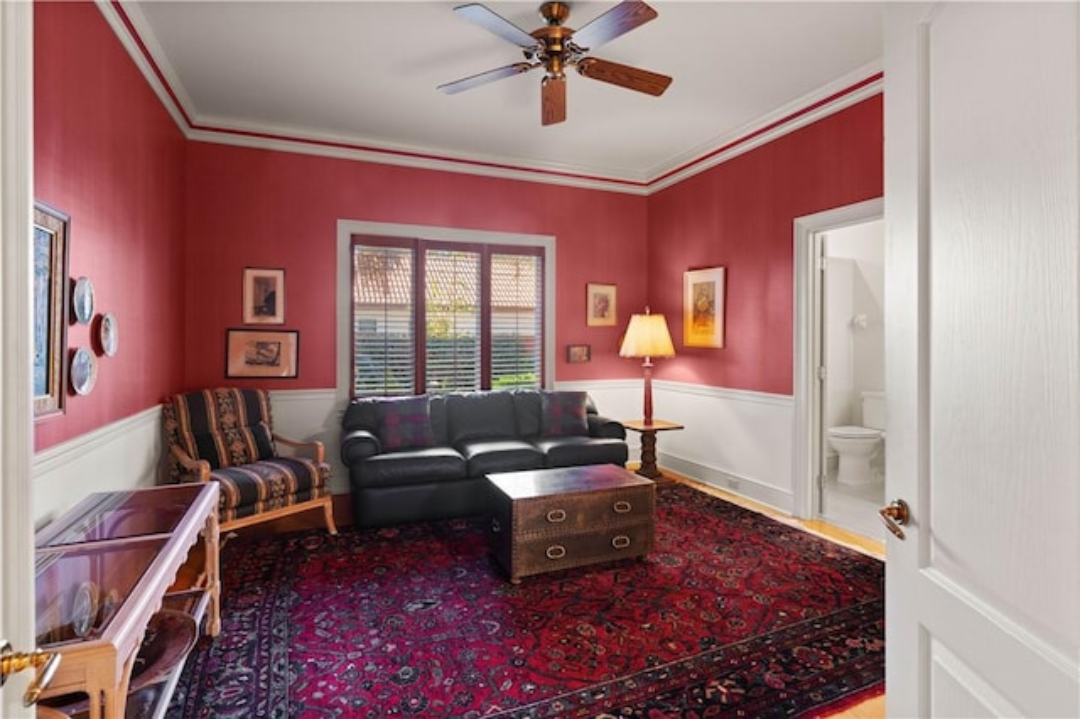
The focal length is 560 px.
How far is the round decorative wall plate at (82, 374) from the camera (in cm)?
242.4
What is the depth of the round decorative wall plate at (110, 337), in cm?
273.2
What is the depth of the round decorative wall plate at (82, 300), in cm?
243.8
